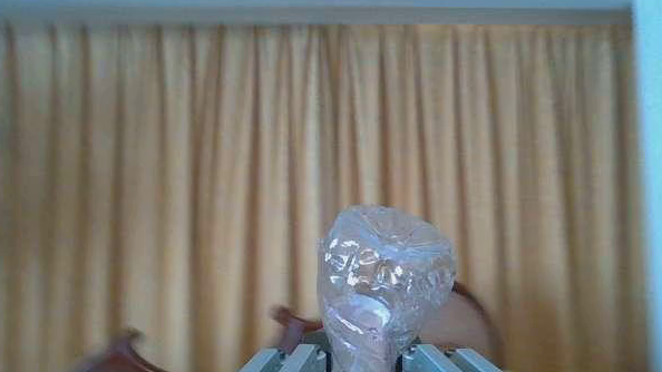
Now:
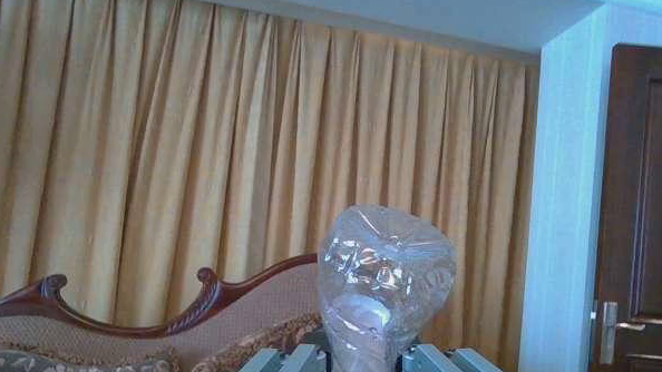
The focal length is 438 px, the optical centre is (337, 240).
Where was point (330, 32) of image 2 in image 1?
[380, 32]
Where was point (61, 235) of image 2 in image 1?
[135, 284]
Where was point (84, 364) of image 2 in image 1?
out of view
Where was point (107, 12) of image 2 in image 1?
[153, 55]
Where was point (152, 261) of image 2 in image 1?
[224, 300]
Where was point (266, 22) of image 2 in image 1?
[311, 34]
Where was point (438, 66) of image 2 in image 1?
[505, 46]
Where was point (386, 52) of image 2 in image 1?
[443, 42]
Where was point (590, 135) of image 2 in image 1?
out of view
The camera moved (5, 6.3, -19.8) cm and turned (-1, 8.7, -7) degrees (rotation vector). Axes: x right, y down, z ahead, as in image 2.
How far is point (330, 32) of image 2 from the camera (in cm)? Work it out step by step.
Same point in image 1: (380, 32)
Lens distortion: small
Corrected for the turn = (380, 32) rotated by (1, -8.7, 7) degrees = (339, 27)
Shift in x = 339 − 330 = 9 px, too small to triangulate
Depth by eye ≈ 246.8 cm
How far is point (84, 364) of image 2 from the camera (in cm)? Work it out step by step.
Same point in image 1: out of view, so can't triangulate
Depth by eye ≈ 148.7 cm
